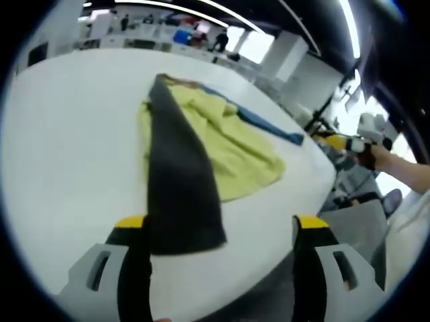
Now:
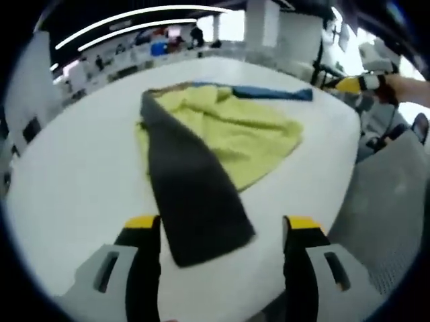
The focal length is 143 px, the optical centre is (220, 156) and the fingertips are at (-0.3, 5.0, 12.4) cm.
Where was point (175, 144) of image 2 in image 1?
[179, 140]
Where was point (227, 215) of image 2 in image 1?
[208, 219]
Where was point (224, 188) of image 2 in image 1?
[210, 194]
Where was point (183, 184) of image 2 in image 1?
[178, 180]
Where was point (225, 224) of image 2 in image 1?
[204, 226]
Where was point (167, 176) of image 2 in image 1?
[166, 167]
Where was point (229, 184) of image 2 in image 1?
[215, 193]
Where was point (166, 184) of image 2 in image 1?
[163, 176]
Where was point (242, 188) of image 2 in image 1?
[224, 200]
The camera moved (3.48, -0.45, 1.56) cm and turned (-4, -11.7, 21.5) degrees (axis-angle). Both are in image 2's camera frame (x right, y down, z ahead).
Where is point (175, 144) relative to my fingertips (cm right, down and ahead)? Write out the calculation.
In image 1: (179, 140)
Lens distortion: small
With the camera's turn undone = (179, 140) rotated by (4, 11.7, -21.5) degrees = (204, 141)
Disparity in x = 204 - 175 = 29 px
Pixels from centre = 204 - 220 = -16 px
Depth = (focal length * move right - pixels from centre * move ahead) / disparity = (143 * 3.48 - (-16) * 1.56) / 29 = (497.64 - (-24.96)) / 29 = 522.6 / 29 = 18.0 cm
Right of the camera ~ -5.9 cm
Down from the camera ~ -1.6 cm
From the fingertips = (right, down, depth) - fingertips = (-5.9, -1.6, 18.0) - (-0.3, 5.0, 12.4) = (-5.6, -6.6, 5.6) cm
Is that point where the fingertips would close? no
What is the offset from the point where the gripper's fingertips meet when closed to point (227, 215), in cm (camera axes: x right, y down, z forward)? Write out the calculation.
In image 1: (208, 219)
Lens distortion: small
With the camera's turn undone = (208, 219) rotated by (4, 11.7, -21.5) degrees = (259, 203)
Disparity in x = 259 - 227 = 32 px
Pixels from centre = 259 - 220 = 39 px
Depth = (focal length * move right - pixels from centre * move ahead) / disparity = (143 * 3.48 - 39 * 1.56) / 32 = (497.64 - 60.84) / 32 = 436.8 / 32 = 13.7 cm
Right of the camera ~ 0.7 cm
Down from the camera ~ 5.9 cm
From the fingertips = (right, down, depth) - fingertips = (0.7, 5.9, 13.7) - (-0.3, 5.0, 12.4) = (1.0, 0.9, 1.3) cm
Is that point where the fingertips would close? maybe
